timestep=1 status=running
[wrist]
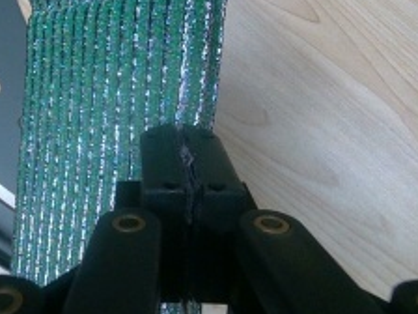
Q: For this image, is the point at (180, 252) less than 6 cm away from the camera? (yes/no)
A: no
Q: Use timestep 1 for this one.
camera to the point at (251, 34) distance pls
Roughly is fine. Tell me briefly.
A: 24 cm from the camera.
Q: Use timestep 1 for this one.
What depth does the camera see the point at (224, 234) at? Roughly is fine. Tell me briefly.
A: It's 8 cm away.
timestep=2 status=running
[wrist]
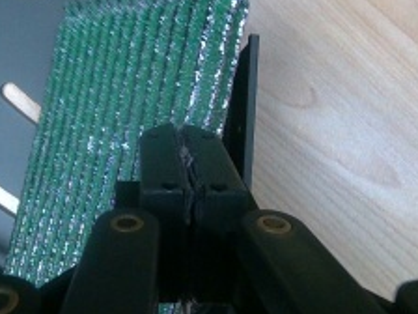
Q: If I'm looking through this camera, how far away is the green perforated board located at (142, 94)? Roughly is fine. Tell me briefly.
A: That's 13 cm.
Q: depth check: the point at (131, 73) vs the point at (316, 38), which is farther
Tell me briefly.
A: That's the point at (316, 38).
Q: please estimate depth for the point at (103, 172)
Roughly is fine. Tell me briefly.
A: Somewhere near 14 cm.
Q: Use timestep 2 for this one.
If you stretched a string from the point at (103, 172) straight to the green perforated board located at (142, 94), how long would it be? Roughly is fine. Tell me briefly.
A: 3 cm or so.
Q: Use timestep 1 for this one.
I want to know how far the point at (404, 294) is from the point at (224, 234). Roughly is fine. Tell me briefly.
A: Best guess: 3 cm.
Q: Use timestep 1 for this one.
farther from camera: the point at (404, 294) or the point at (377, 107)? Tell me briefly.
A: That would be the point at (377, 107).
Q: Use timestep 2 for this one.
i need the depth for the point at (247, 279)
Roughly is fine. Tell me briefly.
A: Maybe 7 cm.
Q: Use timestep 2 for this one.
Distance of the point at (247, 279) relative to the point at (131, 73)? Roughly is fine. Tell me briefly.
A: 9 cm or so.
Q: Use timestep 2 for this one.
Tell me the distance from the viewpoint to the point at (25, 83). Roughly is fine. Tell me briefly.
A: Depth: 17 cm.
